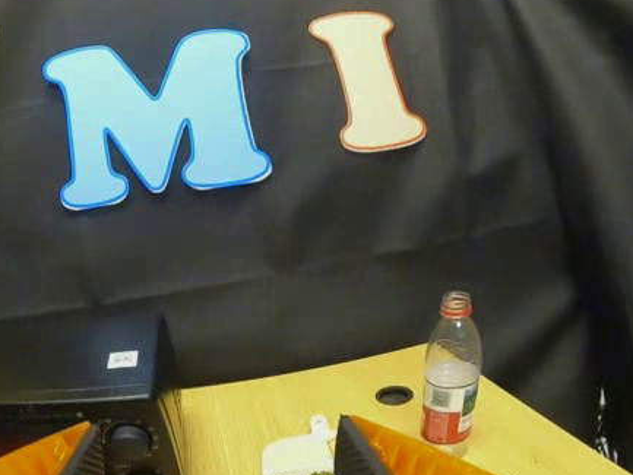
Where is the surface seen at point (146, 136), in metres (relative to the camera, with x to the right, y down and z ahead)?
(-0.249, -0.173, 0.653)

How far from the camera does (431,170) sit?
2.597ft

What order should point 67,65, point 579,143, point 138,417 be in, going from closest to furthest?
point 138,417
point 67,65
point 579,143

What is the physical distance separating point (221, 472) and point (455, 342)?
0.963ft

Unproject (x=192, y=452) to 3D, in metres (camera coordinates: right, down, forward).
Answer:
(-0.135, 0.293, 0.492)

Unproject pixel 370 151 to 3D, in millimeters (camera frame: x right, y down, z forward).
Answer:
(93, -159, 760)

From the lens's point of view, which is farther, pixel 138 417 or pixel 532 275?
pixel 532 275

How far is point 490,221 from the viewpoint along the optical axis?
0.826 meters

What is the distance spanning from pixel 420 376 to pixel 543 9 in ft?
2.615

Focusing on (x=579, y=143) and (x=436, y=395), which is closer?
(x=436, y=395)

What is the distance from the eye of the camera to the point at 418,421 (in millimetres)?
527

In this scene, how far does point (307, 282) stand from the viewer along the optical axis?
0.738 m

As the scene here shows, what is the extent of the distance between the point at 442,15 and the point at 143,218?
698 mm

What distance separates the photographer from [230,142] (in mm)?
691

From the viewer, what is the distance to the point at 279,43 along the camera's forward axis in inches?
27.92

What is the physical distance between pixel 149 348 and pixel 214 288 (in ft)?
0.873

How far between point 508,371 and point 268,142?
0.650m

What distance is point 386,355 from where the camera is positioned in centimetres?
73.9

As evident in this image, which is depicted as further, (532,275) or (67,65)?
(532,275)

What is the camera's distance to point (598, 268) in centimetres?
76.8

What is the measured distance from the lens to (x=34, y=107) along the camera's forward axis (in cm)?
60.2

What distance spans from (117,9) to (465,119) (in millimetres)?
637

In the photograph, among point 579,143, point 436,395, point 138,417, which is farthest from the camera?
point 579,143
